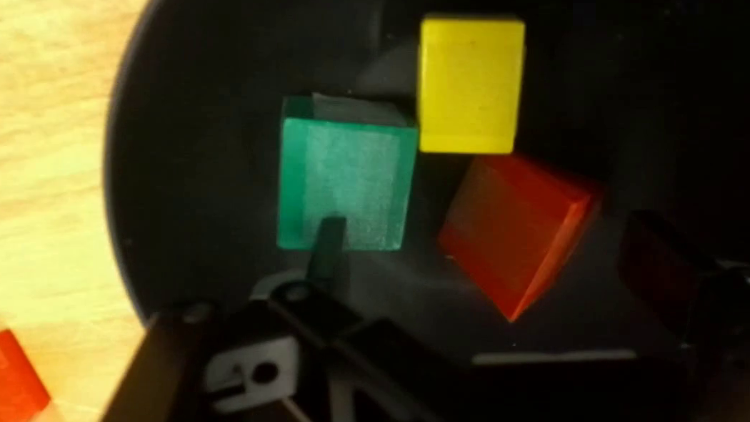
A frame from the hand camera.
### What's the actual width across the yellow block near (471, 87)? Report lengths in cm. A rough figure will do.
around 3 centimetres

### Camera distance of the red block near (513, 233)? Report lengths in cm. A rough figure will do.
around 16 centimetres

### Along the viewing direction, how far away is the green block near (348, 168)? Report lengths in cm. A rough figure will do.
around 15 centimetres

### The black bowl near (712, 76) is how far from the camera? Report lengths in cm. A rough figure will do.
around 15 centimetres

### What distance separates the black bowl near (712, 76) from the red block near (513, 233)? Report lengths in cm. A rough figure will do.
around 7 centimetres

